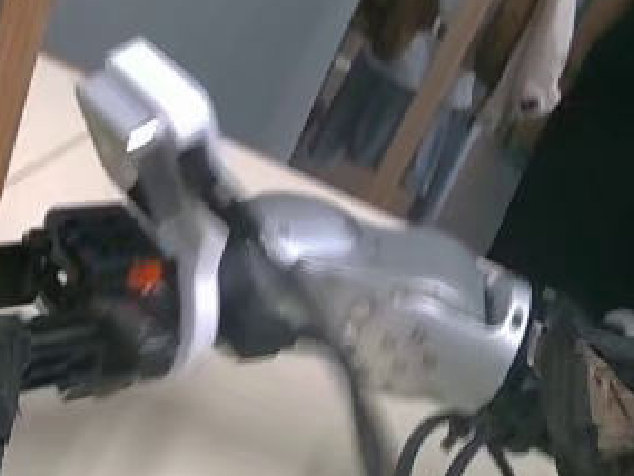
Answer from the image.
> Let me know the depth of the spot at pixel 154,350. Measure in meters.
Estimated at 0.298 m.
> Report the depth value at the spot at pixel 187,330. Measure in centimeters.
I'd estimate 30.4 cm.
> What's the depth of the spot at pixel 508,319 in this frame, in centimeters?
34.5 cm or so.
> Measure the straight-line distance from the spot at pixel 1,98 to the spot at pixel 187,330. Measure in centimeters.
About 11.3 cm, straight-line.
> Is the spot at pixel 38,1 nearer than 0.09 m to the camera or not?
no
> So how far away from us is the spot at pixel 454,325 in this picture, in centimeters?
I'd estimate 33.7 cm.
